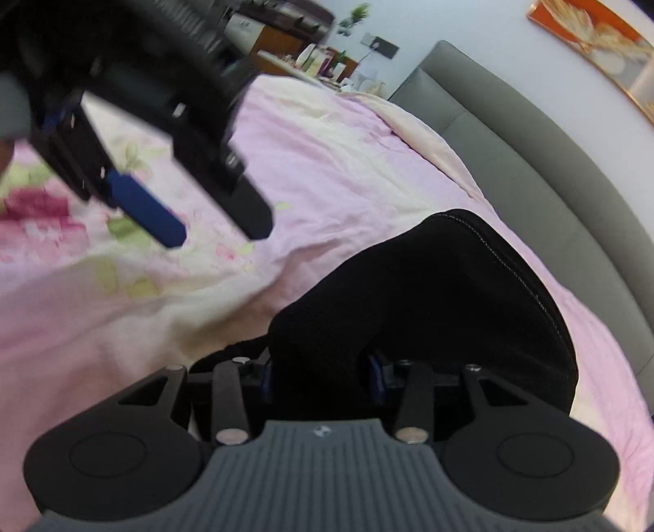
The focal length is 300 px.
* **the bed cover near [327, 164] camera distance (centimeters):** 42.0
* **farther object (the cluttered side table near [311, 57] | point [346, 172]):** cluttered side table near [311, 57]
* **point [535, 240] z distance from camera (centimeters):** 90.6
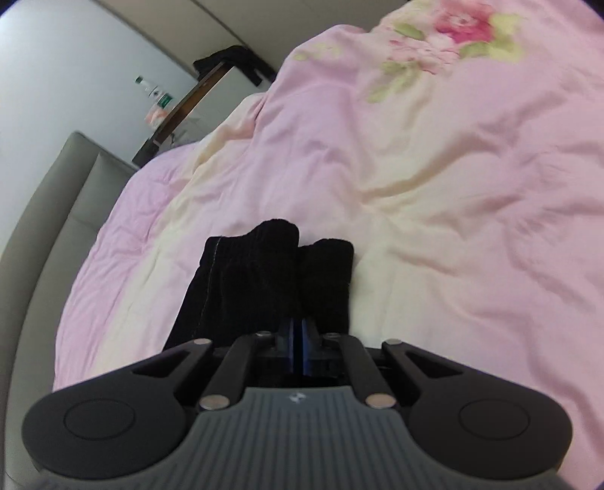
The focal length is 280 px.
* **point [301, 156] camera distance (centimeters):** 28.8
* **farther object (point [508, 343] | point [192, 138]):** point [192, 138]
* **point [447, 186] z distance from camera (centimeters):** 16.9
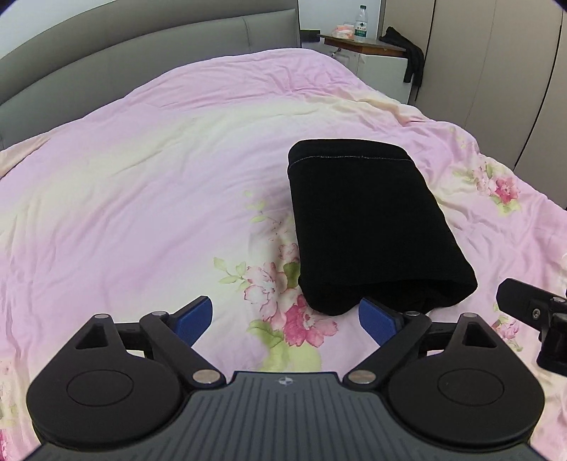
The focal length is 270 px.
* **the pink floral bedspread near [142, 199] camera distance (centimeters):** 45.0
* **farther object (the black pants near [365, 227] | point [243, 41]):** point [243, 41]
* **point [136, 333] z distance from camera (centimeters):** 8.1
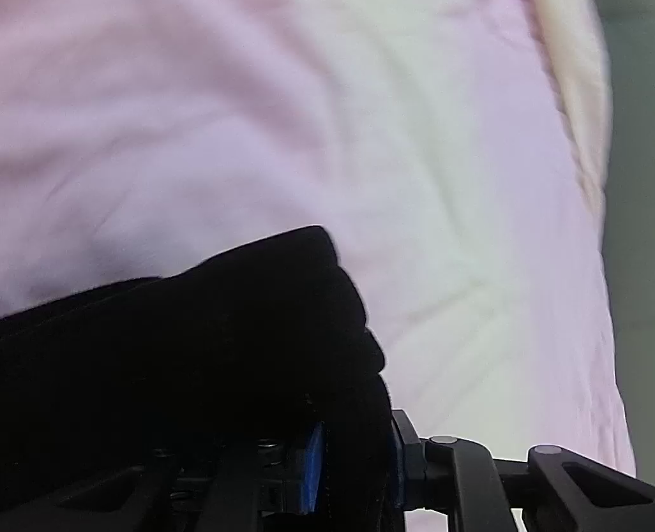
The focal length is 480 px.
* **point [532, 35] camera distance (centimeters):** 51.0
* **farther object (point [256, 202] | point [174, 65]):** point [256, 202]
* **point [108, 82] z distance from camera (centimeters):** 14.8
